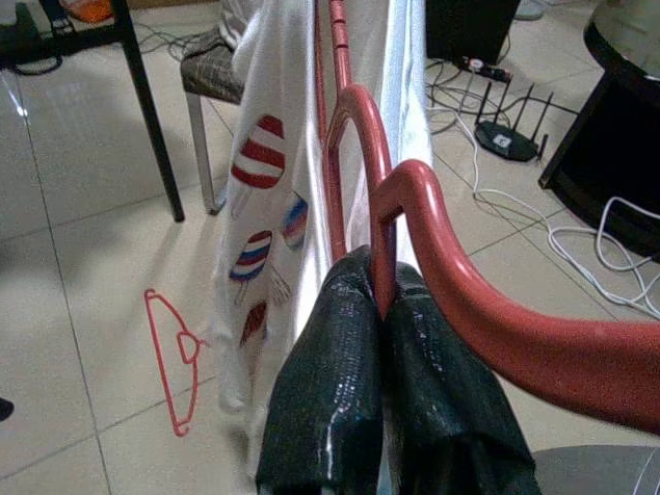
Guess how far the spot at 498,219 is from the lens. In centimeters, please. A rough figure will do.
approximately 120 cm
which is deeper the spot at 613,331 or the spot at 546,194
the spot at 546,194
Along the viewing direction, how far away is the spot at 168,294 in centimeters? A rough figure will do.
approximately 92 cm
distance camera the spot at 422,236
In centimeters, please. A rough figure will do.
approximately 6 cm
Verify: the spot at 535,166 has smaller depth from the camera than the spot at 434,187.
no
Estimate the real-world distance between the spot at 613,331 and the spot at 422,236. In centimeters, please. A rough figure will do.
approximately 3 cm
